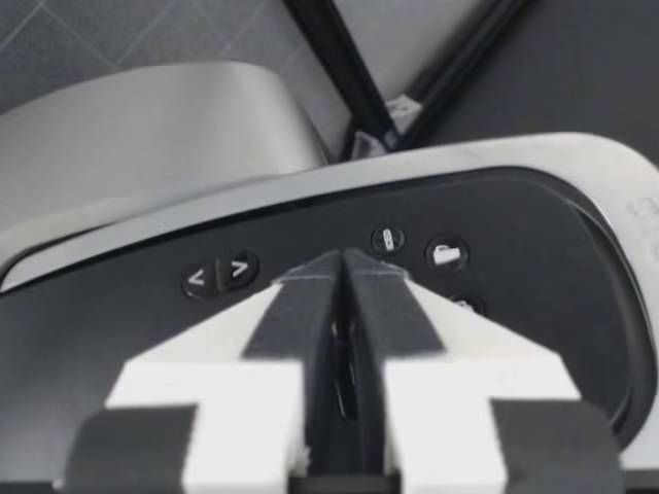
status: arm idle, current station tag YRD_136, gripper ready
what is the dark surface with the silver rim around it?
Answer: it's a black panel with small round buttons on it.
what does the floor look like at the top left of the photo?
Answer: it's a grey tiled floor with thin lines between the tiles.
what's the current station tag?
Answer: the current station tag is YRD_136.
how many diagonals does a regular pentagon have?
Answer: a regular pentagon has five diagonals.
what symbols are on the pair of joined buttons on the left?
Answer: they have left and right arrow marks on them.
i need the depth for the black button panel @ (153,320)
A rough figure will do. Don't use digits.
Answer: One hundred seventy-seven millimetres
